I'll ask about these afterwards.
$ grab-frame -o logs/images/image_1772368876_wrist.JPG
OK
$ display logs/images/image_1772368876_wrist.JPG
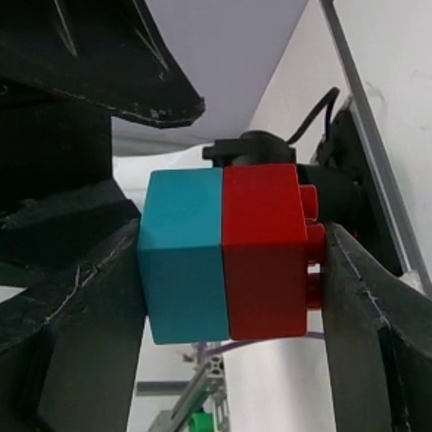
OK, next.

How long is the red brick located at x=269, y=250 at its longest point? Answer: 42 mm
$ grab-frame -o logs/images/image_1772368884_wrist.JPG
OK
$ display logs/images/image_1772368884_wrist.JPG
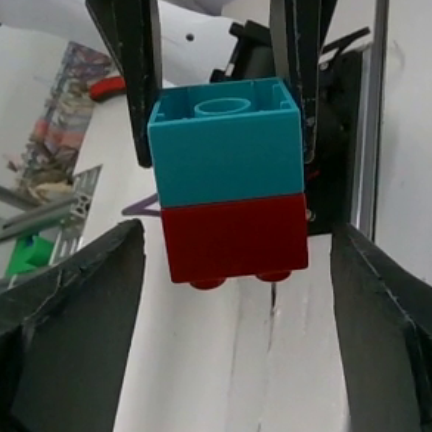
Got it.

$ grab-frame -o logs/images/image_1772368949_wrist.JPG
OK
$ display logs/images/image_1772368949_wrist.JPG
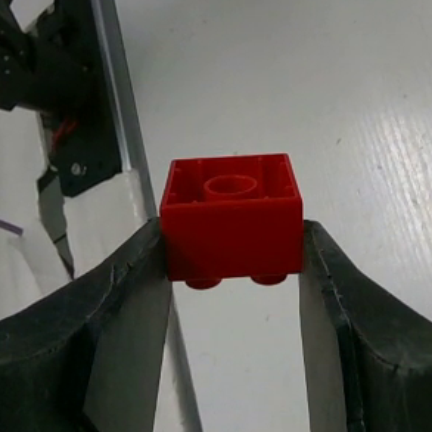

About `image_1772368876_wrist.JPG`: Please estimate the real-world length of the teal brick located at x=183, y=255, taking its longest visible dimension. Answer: 42 mm
